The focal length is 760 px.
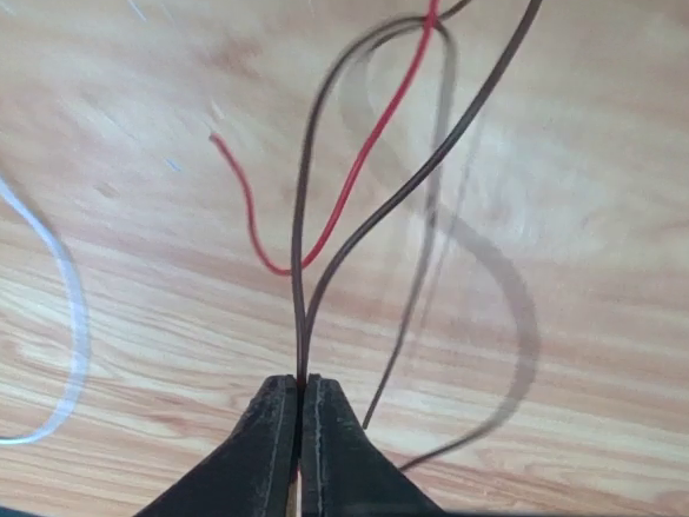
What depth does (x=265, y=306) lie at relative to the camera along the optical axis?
291 mm

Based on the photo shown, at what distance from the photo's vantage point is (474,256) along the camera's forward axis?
11.25 inches

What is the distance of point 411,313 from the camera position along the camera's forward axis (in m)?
0.291

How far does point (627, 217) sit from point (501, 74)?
69mm

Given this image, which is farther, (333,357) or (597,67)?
(333,357)

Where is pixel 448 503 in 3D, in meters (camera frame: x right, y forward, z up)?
(0.042, 0.307, -0.100)

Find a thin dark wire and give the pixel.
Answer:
[309,153]

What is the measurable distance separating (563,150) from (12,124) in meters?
0.201

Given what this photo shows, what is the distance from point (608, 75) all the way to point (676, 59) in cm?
2.3

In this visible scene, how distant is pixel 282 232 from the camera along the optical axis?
28.5cm

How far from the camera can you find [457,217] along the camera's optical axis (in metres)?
0.283

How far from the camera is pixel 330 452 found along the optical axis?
0.326ft

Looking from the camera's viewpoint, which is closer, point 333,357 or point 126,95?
point 126,95

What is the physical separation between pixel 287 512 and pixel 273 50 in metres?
0.214

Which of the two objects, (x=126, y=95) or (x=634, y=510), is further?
(x=634, y=510)

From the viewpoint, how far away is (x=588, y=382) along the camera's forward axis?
11.64 inches

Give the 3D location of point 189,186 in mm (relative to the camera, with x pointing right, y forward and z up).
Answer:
(-58, 281, 26)

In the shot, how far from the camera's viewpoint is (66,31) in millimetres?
270
